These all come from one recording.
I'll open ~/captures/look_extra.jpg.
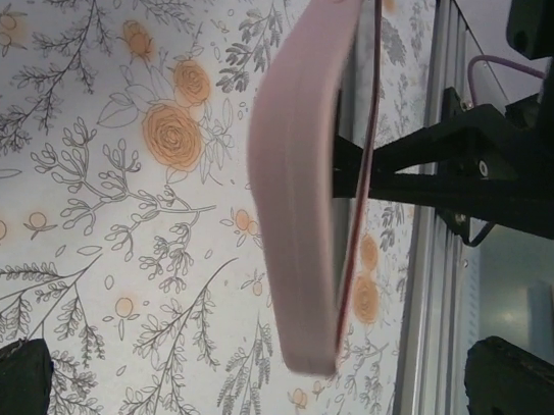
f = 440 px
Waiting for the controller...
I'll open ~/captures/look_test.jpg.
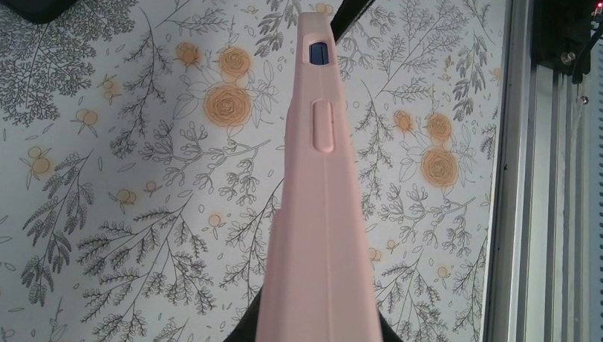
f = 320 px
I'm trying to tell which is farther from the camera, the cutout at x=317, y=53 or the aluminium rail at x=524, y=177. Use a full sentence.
Of the cutout at x=317, y=53 and the aluminium rail at x=524, y=177, the more distant from the viewpoint is the aluminium rail.
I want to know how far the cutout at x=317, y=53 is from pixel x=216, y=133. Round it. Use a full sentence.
The cutout at x=317, y=53 and pixel x=216, y=133 are 19 cm apart.
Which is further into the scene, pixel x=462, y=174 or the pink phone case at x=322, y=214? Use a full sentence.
Measured from the camera, the farther of pixel x=462, y=174 and the pink phone case at x=322, y=214 is pixel x=462, y=174.
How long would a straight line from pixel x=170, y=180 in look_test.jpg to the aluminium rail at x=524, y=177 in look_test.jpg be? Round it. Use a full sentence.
The distance of pixel x=170, y=180 in look_test.jpg from the aluminium rail at x=524, y=177 in look_test.jpg is about 34 cm.
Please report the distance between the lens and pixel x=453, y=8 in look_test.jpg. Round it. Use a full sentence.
Judging by eye, pixel x=453, y=8 in look_test.jpg is 35 cm from the camera.
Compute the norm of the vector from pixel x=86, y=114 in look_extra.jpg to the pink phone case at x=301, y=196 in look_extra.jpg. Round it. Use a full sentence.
The distance separating pixel x=86, y=114 in look_extra.jpg and the pink phone case at x=301, y=196 in look_extra.jpg is roughly 17 cm.
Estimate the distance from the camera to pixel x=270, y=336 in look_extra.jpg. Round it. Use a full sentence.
The camera is separated from pixel x=270, y=336 in look_extra.jpg by 27 cm.
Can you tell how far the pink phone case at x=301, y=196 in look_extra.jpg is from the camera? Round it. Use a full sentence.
From the lens, the pink phone case at x=301, y=196 in look_extra.jpg is about 7 cm away.
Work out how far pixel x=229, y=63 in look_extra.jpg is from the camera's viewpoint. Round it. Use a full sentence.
From where the picture was taken, pixel x=229, y=63 in look_extra.jpg is about 29 cm away.
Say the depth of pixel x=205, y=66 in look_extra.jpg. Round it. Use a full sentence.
Relative to the camera, pixel x=205, y=66 in look_extra.jpg sits at a depth of 27 cm.
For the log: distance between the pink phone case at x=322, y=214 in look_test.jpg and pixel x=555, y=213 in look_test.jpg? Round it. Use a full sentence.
As the crow flies, the pink phone case at x=322, y=214 in look_test.jpg to pixel x=555, y=213 in look_test.jpg is 37 cm.
